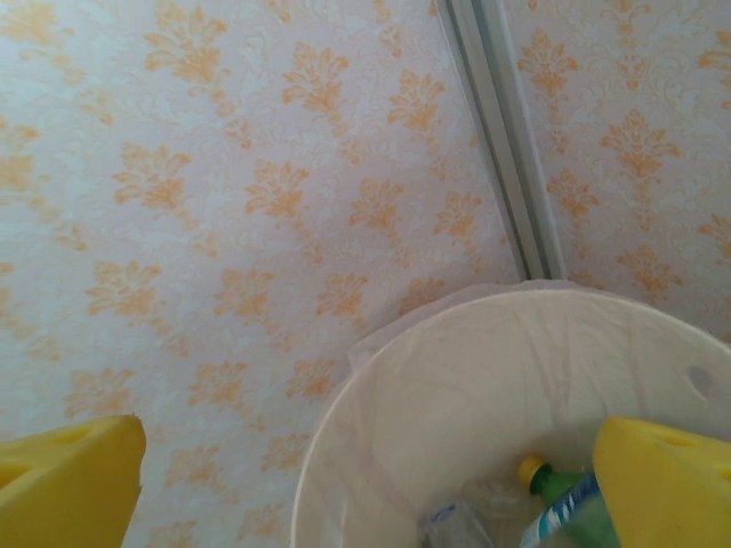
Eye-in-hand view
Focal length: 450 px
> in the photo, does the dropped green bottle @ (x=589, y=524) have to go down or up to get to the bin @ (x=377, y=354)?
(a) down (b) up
b
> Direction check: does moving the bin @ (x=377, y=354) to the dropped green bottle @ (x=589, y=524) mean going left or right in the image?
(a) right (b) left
a
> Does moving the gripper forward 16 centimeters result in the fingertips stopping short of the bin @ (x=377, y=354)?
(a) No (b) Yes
b
